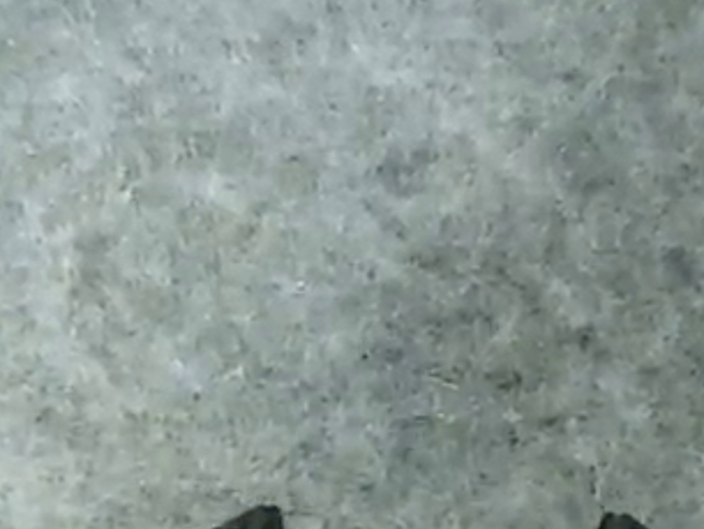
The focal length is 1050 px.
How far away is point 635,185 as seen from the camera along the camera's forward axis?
0.17 m

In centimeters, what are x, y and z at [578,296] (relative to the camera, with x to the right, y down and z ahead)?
(3.6, 0.5, 16.8)

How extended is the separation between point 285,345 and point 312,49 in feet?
0.15

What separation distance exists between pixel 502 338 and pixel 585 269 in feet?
0.06

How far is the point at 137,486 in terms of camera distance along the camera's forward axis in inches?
6.44

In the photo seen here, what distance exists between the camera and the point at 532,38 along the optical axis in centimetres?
17.2

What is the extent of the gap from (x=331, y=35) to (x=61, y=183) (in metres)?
0.05

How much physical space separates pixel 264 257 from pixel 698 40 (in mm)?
77

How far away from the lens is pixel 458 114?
0.559 feet

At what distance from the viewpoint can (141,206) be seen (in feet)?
0.55

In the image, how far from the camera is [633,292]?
0.551ft

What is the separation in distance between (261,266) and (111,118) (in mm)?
33

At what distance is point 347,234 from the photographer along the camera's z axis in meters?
0.17

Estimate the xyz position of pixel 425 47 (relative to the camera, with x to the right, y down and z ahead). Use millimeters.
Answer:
(12, -34, 172)

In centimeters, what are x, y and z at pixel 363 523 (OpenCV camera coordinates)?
(0.2, 4.1, 16.4)

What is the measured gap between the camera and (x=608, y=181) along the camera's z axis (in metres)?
0.17

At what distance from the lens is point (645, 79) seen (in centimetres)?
17.1
